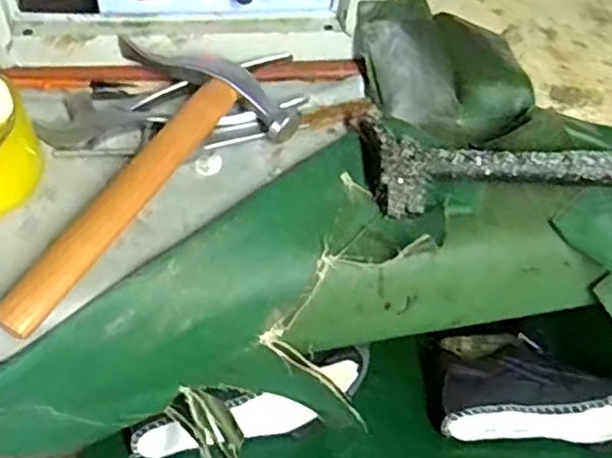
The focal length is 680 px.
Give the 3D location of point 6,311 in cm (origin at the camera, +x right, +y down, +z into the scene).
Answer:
(-16.8, 4.7, 37.9)

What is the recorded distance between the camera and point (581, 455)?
2.554 feet

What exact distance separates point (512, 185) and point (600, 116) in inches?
4.64

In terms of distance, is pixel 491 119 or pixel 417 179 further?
pixel 491 119

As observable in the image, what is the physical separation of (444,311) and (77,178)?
0.893 ft

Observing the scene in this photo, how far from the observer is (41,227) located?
1.470ft

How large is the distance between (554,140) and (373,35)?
15.0 cm

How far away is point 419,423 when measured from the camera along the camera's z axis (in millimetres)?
773

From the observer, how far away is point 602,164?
0.479 m

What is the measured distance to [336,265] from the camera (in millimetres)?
433

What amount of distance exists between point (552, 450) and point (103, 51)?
63.9 cm

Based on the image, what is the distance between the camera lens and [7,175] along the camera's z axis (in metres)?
0.448

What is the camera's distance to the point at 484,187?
1.585 ft

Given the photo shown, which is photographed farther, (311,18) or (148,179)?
(311,18)

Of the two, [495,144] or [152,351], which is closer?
[152,351]

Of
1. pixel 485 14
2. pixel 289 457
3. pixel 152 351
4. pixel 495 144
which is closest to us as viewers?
pixel 152 351

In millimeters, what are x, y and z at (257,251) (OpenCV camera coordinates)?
(-31, 14, 431)

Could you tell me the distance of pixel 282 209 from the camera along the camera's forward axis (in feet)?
1.439

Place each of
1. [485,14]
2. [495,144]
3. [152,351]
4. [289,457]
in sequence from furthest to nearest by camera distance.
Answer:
1. [289,457]
2. [485,14]
3. [495,144]
4. [152,351]

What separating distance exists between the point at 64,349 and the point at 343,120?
0.254 m

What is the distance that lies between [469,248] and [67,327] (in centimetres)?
26.1

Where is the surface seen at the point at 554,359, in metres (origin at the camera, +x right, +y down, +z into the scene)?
(0.283, 0.148, 0.789)

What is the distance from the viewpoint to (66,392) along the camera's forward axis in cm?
45.1
